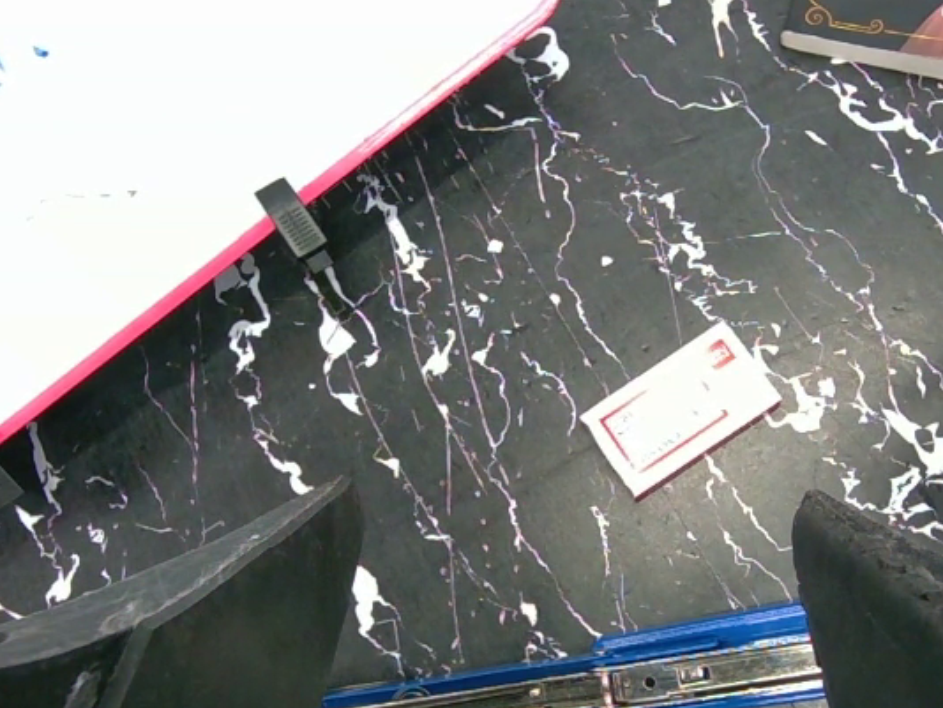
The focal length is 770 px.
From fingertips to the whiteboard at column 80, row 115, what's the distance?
24.4 centimetres
